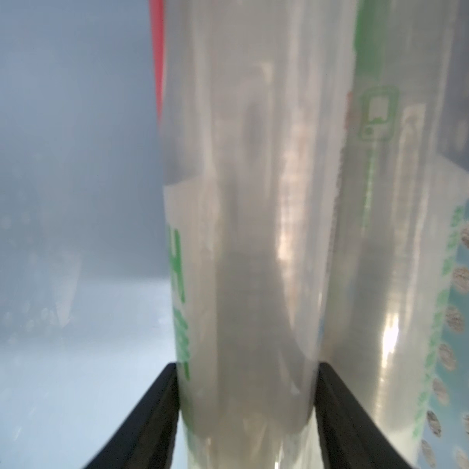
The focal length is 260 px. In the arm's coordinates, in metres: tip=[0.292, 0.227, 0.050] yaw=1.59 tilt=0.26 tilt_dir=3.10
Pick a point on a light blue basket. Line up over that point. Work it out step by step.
Light blue basket: at (8, 182)
Going straight down, the gripper lands at: (253, 380)
Offset right in the picture ≈ -0.106 m
Offset up in the picture ≈ 0.064 m
Picture right, in the arm's axes = (cos(yaw), sin(yaw)) = (cos(1.59), sin(1.59)) = (-0.019, 1.000)
Picture up, in the arm's axes = (-sin(yaw), cos(yaw)) = (-1.000, -0.019)
Move = offset right · picture right + offset up · picture up = -0.106 · (-0.019, 1.000) + 0.064 · (-1.000, -0.019) = (-0.062, -0.107) m
Goal = tip + move = (0.292, 0.227) + (-0.062, -0.107) = (0.230, 0.120) m
Length of the move = √((-0.062)² + (-0.107)²) = 0.124 m
Lined up to begin with (within 0.02 m)? 0.124 ≥ 0.02, so no
